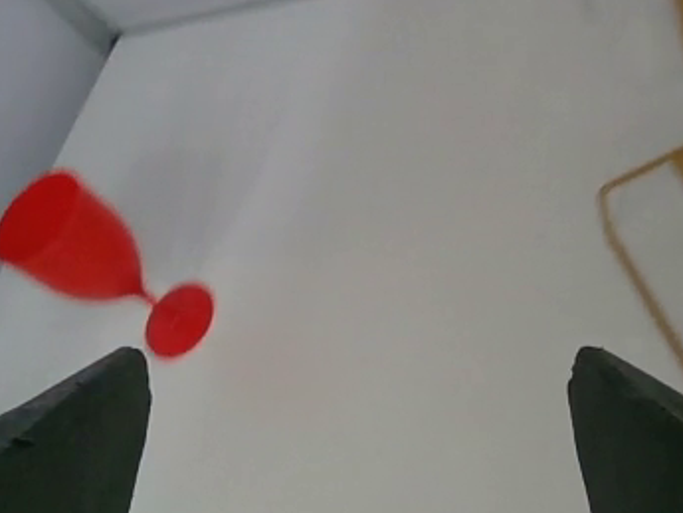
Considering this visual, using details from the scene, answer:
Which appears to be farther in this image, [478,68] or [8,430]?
[478,68]

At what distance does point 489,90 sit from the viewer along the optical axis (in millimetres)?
634

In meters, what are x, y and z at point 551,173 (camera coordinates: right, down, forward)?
(0.154, -0.061, 0.563)

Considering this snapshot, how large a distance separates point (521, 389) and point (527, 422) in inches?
0.90

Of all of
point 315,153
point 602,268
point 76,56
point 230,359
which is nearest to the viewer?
point 602,268

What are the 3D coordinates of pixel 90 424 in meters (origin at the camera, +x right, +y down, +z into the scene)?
(-0.038, 0.025, 0.117)

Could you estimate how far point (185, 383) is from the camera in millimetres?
635

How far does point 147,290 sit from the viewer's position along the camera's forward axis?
65.0cm

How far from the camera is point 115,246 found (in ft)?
1.909

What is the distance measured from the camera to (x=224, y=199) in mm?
727

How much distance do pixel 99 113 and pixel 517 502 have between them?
67.9 centimetres

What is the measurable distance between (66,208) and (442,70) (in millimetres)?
331

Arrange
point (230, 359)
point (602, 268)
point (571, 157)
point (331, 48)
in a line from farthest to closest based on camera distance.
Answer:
1. point (331, 48)
2. point (230, 359)
3. point (571, 157)
4. point (602, 268)

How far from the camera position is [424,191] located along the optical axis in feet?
2.011

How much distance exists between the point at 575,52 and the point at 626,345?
25.7 cm

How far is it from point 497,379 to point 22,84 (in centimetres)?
73.2

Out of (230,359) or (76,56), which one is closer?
(230,359)

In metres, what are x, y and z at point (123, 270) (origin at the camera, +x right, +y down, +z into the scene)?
(-0.166, 0.011, 0.595)

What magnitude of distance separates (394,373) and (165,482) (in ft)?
0.664

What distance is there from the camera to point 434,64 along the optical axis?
0.681 meters

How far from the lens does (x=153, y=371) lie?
2.167ft

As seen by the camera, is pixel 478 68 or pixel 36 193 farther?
pixel 478 68

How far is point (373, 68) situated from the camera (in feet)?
2.358
